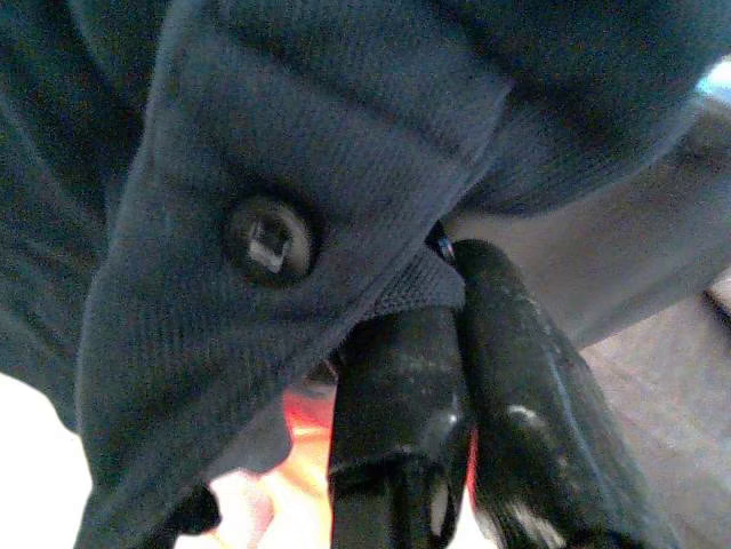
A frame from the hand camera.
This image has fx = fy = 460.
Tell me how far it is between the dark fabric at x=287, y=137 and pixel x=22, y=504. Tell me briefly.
Estimated: 72.9cm.

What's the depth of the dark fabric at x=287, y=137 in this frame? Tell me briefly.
Maybe 5.4cm.

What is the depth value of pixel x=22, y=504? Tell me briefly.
About 57.3cm.

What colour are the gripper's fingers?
Black

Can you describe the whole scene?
A dark, folded piece of cloth with a round button fills much of the view, and part of it is pinched by a black gripper. Behind it are a greyish surface on the right and a bright white area at the lower left. A glowing red-orange patch shows near the bottom.

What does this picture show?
It shows a close-up of dark ribbed fabric with a button, held between the black fingers of a gripper.

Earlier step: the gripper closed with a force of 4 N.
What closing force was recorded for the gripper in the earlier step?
The recorded closing force was 4 N.

